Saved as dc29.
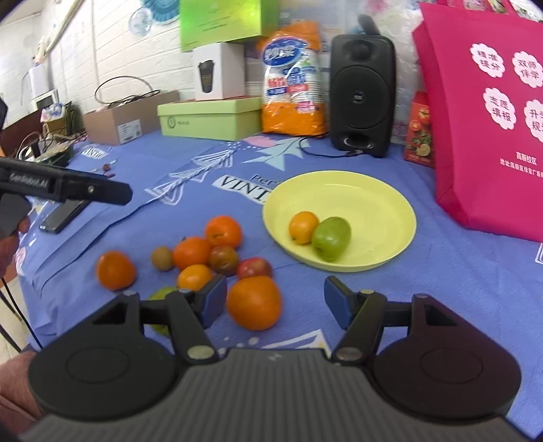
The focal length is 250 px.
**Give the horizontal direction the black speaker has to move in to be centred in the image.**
left

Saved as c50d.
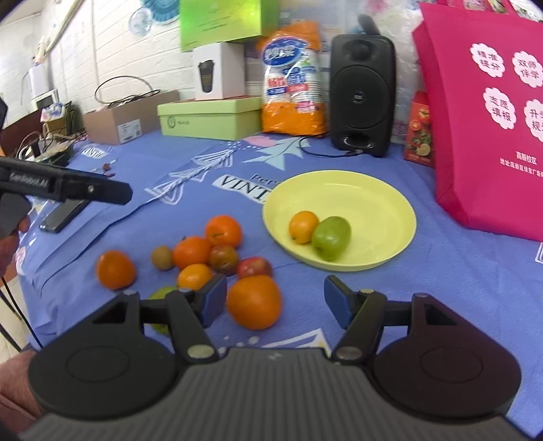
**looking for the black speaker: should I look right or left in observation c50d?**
right

